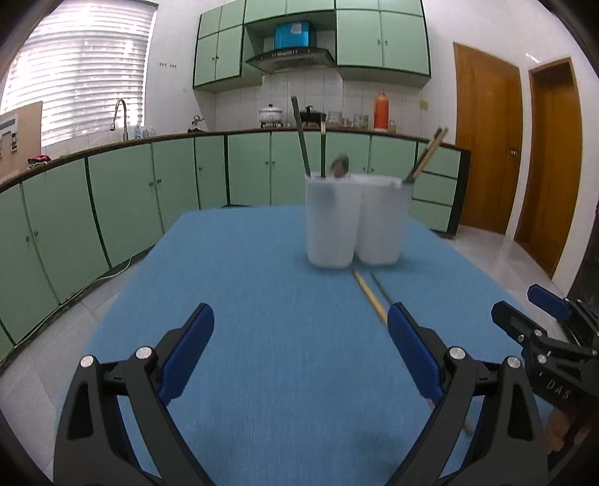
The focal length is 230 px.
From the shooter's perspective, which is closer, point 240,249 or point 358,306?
point 358,306

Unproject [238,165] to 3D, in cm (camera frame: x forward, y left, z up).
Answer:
(200.5, 58.1, 75.3)

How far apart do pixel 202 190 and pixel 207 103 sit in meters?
1.302

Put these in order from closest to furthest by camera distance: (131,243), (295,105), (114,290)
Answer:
(295,105) < (114,290) < (131,243)

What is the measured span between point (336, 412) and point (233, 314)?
0.144 m

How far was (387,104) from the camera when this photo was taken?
4.809ft

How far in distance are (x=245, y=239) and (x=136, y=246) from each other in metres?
1.273

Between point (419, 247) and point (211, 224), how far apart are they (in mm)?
417

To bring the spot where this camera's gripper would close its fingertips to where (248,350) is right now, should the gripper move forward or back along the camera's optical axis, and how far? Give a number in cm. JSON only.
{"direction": "forward", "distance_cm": 5.8}

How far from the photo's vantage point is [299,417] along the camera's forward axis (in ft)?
0.431

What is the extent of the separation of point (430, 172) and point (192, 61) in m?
2.624

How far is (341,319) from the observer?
228 millimetres

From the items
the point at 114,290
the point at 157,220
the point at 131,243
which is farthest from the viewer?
the point at 157,220

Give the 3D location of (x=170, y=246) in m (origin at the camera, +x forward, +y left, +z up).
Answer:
(0.366, 0.234, 0.000)

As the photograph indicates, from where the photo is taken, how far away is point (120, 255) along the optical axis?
3.630ft

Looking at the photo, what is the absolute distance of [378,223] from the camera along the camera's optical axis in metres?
0.301

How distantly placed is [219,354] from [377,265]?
0.808 ft

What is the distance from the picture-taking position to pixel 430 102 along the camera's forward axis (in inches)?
65.23

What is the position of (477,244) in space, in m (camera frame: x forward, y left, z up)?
(1.612, -1.575, 0.013)

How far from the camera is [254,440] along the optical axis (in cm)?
11.2

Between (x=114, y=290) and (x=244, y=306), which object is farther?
(x=114, y=290)

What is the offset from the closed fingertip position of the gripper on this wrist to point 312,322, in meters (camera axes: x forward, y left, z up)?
(0.094, -0.012, -0.042)

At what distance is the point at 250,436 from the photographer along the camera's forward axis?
4.51 inches

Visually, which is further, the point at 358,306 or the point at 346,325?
the point at 358,306

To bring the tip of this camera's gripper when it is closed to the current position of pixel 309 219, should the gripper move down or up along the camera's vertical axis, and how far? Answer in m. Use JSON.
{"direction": "up", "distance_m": 0.070}

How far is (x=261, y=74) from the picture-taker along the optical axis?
1.987 metres

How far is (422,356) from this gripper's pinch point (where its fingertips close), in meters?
0.075
